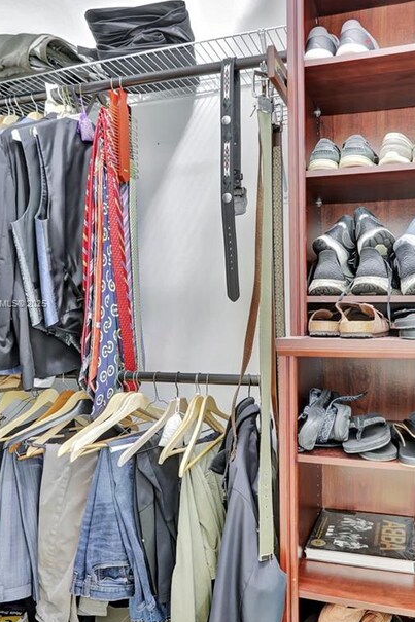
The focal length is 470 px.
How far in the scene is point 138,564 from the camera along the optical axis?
1.24m

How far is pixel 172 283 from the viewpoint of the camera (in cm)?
182

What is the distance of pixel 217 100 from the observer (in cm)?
169

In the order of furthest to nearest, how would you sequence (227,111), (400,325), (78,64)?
(78,64) → (227,111) → (400,325)

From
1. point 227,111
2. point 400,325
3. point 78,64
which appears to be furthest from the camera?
point 78,64

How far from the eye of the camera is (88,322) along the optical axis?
1384mm

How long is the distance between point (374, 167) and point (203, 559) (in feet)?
3.50

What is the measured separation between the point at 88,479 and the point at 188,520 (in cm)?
33

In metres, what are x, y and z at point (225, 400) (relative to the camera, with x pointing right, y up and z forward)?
(0.07, -0.33, 1.74)

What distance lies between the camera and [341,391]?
1439mm

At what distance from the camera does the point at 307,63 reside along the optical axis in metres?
1.14

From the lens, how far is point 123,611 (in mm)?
1693

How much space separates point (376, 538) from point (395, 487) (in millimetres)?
185

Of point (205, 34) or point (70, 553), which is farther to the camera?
point (205, 34)

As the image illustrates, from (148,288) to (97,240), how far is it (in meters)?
0.52

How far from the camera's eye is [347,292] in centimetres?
118

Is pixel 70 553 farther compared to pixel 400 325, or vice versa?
pixel 70 553

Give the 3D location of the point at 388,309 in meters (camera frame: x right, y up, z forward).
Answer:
(0.47, 0.00, 1.19)

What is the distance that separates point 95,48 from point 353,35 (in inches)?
35.4

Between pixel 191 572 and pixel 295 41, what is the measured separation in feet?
4.33

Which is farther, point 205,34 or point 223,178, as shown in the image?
point 205,34

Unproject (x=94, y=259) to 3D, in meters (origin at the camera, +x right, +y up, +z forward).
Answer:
(-0.32, 0.15, 1.37)

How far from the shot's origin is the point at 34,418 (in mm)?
1644
